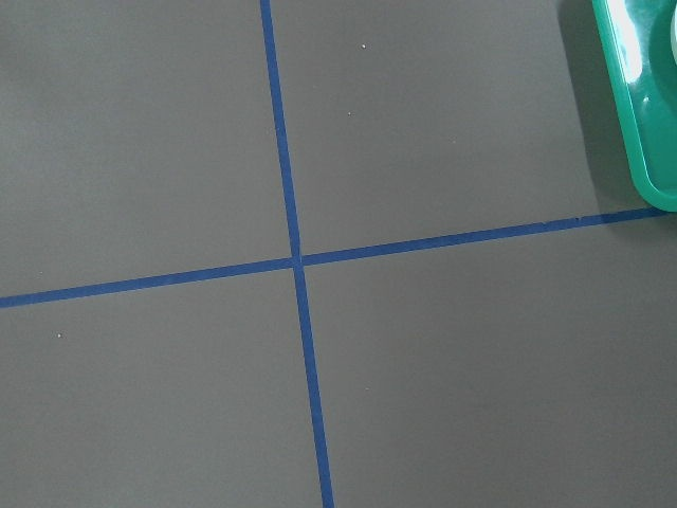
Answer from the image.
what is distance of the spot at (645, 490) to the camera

about 16.6 inches

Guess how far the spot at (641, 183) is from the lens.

about 17.4 inches

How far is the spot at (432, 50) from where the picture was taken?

about 18.9 inches

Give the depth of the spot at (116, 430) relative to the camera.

about 17.6 inches

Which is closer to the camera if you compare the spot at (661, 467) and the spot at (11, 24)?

the spot at (661, 467)

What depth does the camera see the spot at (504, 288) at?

about 17.7 inches

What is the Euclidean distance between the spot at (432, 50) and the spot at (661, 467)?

about 17.0 inches

